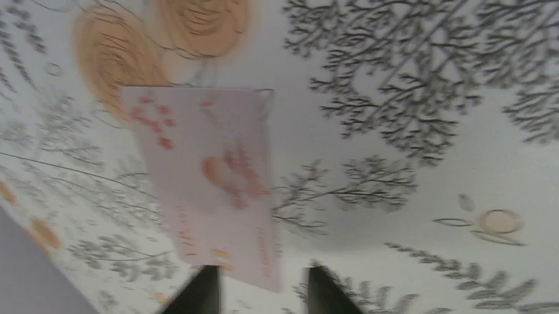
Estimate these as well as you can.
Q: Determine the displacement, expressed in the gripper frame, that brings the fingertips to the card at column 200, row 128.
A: left 0.8 inches; up 1.6 inches; forward 0.9 inches
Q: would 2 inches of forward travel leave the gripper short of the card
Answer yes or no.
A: no
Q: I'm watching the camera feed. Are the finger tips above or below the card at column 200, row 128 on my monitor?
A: below
